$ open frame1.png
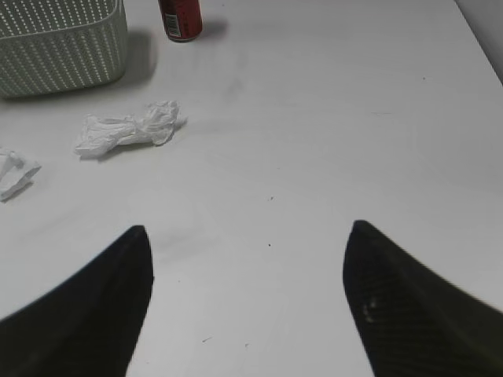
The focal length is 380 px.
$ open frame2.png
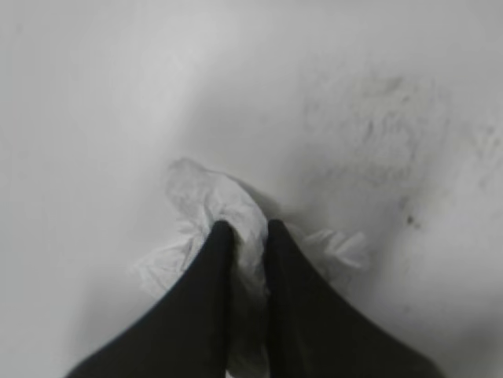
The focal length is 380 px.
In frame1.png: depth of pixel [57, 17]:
54.2 centimetres
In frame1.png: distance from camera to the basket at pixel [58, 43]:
42.7 centimetres
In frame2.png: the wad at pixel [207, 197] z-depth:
10.8 centimetres
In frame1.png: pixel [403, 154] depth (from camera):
40.8 centimetres
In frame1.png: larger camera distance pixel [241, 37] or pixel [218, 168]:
Pixel [241, 37]
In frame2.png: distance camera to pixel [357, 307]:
11.7 centimetres
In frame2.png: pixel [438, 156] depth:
10.9 centimetres
